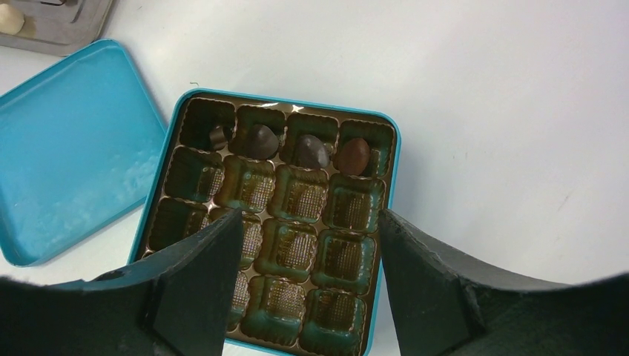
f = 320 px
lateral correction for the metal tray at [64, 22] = left
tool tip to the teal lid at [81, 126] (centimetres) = 30
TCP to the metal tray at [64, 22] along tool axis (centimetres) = 29
